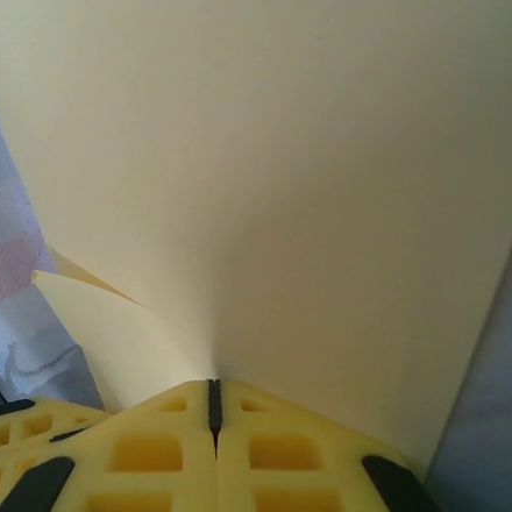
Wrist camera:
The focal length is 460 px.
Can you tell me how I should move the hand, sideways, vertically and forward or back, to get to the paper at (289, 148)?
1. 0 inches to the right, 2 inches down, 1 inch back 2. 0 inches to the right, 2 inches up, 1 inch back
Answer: 2
